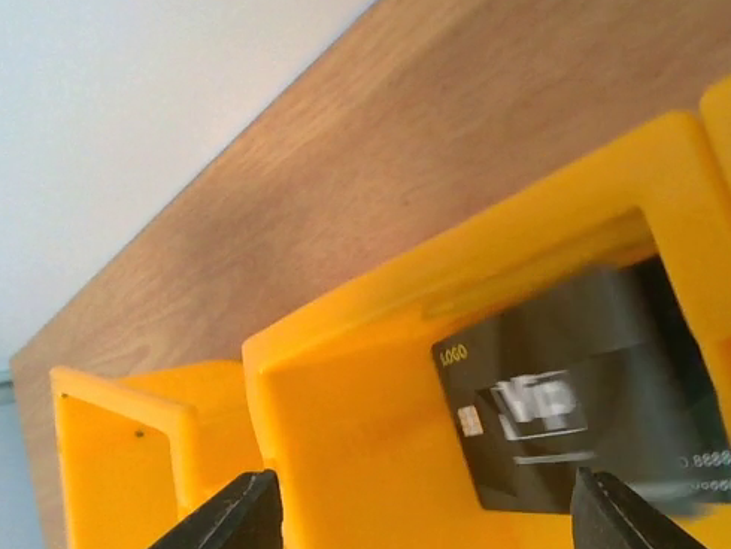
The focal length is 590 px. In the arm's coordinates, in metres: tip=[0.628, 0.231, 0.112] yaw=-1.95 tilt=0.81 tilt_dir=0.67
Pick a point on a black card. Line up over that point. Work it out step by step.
Black card: at (587, 375)
Going straight down, the gripper lands at: (616, 412)
Offset right in the picture ≈ -0.009 m
Offset up in the picture ≈ 0.008 m
Picture right, in the arm's axes = (cos(yaw), sin(yaw)) = (cos(-1.95), sin(-1.95)) = (-0.370, -0.929)
Picture up, in the arm's axes = (-sin(yaw), cos(yaw)) = (0.929, -0.370)
Move = offset right · picture right + offset up · picture up = -0.009 · (-0.370, -0.929) + 0.008 · (0.929, -0.370) = (0.011, 0.005) m
Goal = tip + move = (0.628, 0.231) + (0.011, 0.005) = (0.639, 0.236) m
Distance to move = √(0.011² + 0.005²) = 0.012 m
Lined up before moving (within 0.02 m)? 0.012 < 0.02, so yes
